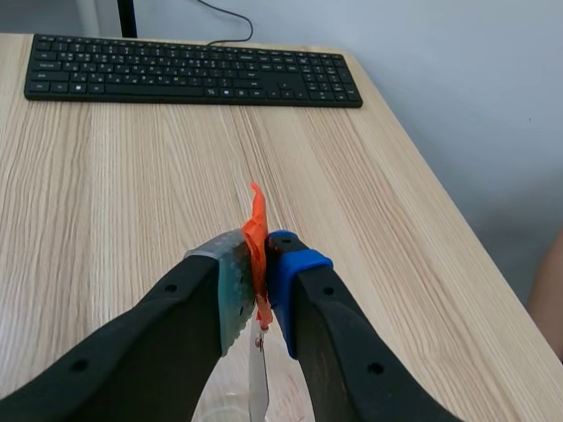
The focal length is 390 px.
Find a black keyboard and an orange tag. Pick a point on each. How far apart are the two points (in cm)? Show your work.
Black keyboard: pixel (70, 69), depth: about 45.0 cm
Orange tag: pixel (251, 235), depth: about 12.0 cm
Offset across the image: about 32.0 cm
Depth offset = 45.0 - 12.0 = 33.0 cm
Straight-line distance = sqrt(offset across the image^2 + depth offset^2) = sqrt(32.0^2 + 33.0^2) = 46.0 cm
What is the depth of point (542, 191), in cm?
66.3
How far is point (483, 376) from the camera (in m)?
0.334
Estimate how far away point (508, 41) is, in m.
0.538
